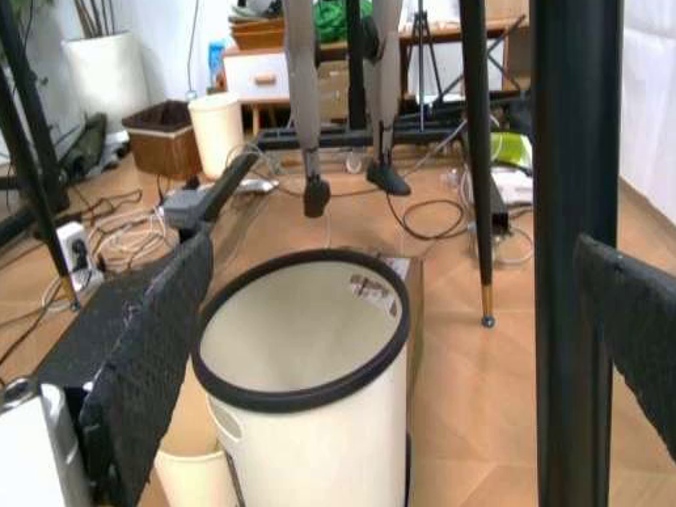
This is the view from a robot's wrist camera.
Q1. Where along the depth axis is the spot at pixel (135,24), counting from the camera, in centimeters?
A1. 260.2cm.

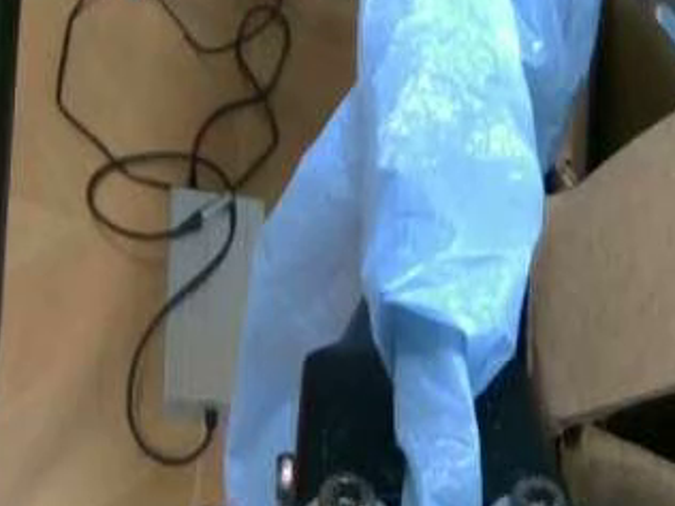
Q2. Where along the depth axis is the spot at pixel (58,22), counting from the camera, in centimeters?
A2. 109.8cm.

